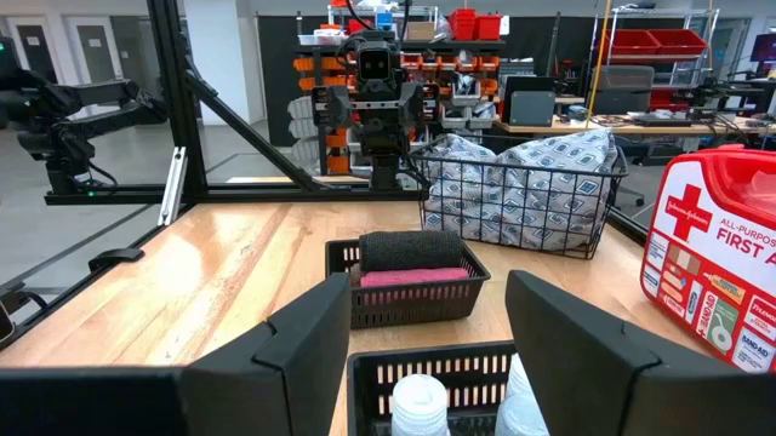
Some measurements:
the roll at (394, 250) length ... 4.0 inches.
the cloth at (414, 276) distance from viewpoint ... 15.3 inches.
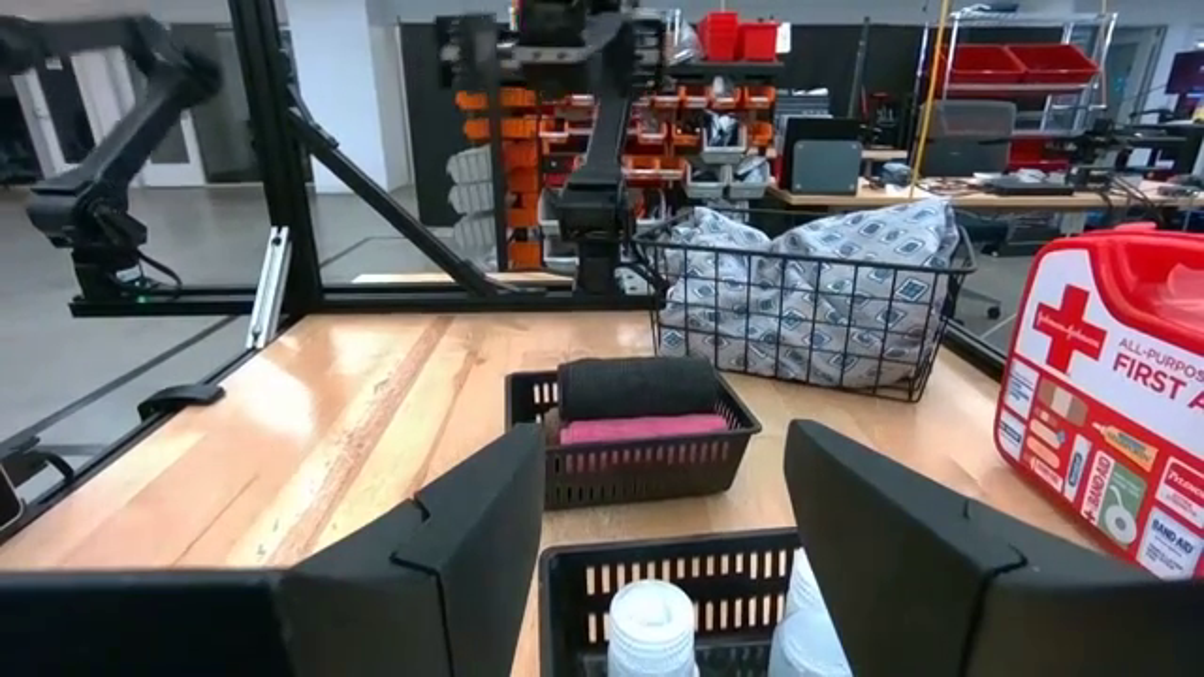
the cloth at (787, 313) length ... 9.3 inches.
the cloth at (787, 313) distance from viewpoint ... 21.4 inches.
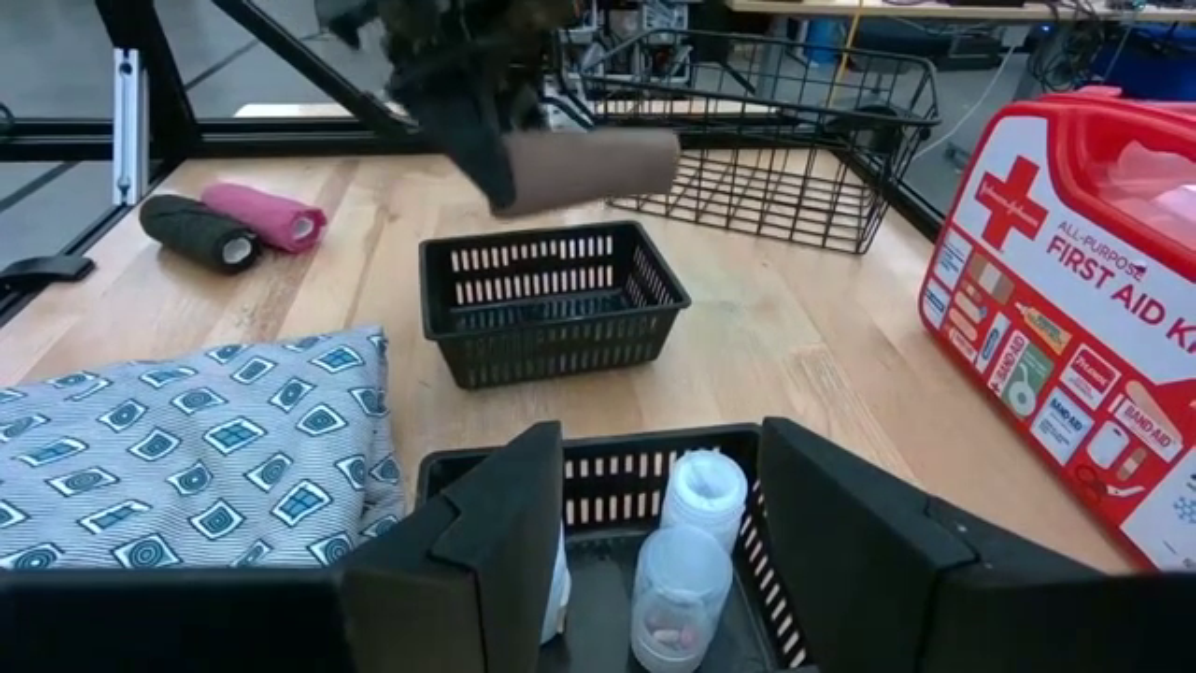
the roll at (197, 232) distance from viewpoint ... 17.9 inches.
